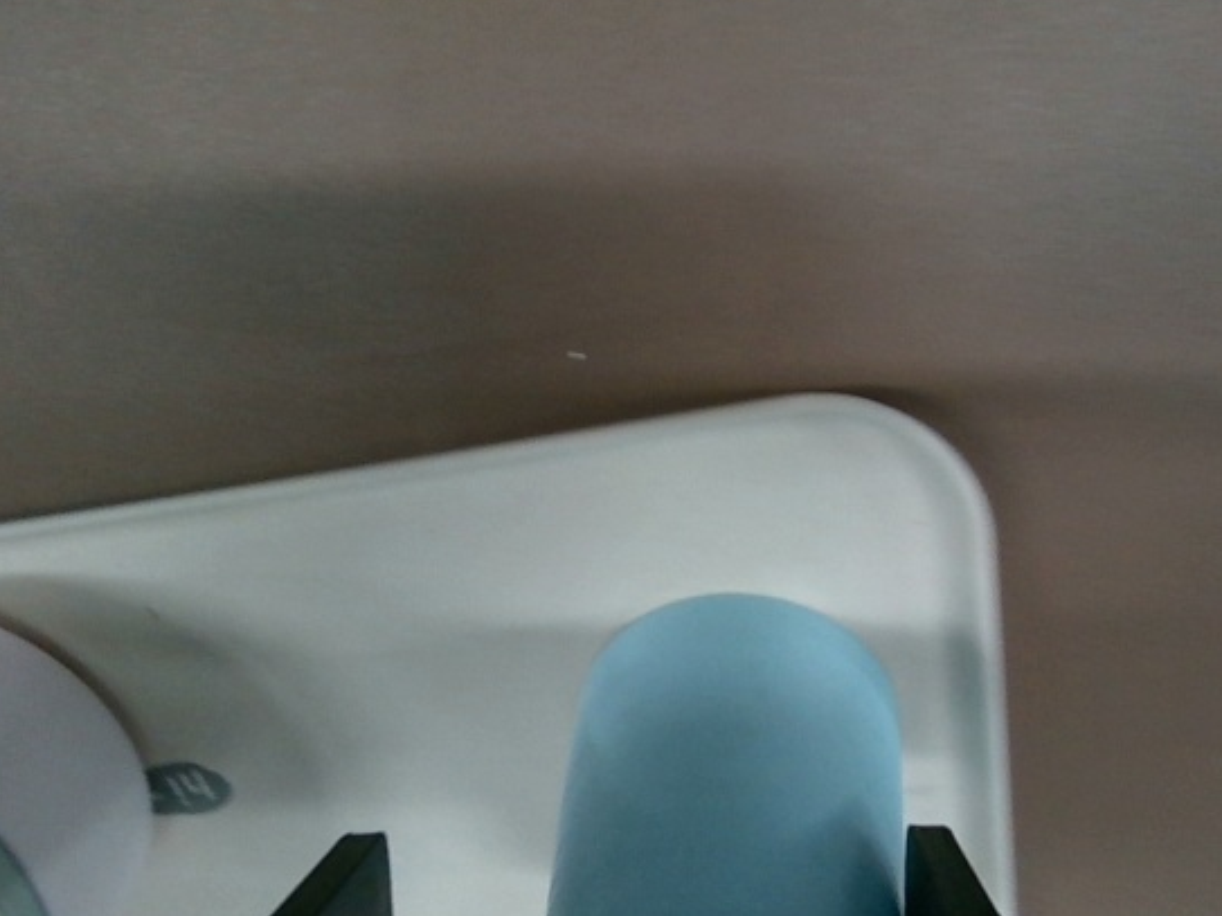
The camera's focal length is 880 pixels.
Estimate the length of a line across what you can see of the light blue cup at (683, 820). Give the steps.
Actual span ≈ 6.0 cm
Edge pixels: (561, 820), (901, 820)
Span in pixels = 901 - 561 = 340 px
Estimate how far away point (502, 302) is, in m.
0.17
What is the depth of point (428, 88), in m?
0.16
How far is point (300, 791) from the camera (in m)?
0.21
